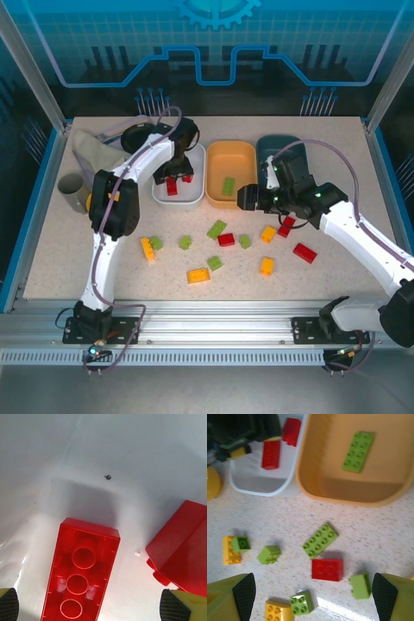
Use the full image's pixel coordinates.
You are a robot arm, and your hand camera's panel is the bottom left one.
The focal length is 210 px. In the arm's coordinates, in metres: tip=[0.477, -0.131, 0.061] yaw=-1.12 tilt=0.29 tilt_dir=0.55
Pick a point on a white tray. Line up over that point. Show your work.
White tray: at (21, 447)
Going straight down, the gripper lands at: (90, 578)
Offset right in the image ≈ -0.042 m
Offset up in the image ≈ 0.071 m
Image right, in the arm's axes = (cos(yaw), sin(yaw)) = (cos(-1.12), sin(-1.12)) = (0.436, -0.900)
Image up, in the arm's axes = (-sin(yaw), cos(yaw)) = (0.900, 0.436)
Move = offset right × image right + offset up × image up = -0.042 × (0.436, -0.900) + 0.071 × (0.900, 0.436) = (0.046, 0.069) m
Goal = tip + move = (0.477, -0.131) + (0.046, 0.069) = (0.523, -0.062) m
Length of the move = √(0.046² + 0.069²) = 0.083 m
Lined up to begin with (within 0.02 m)? 0.083 ≥ 0.02, so no
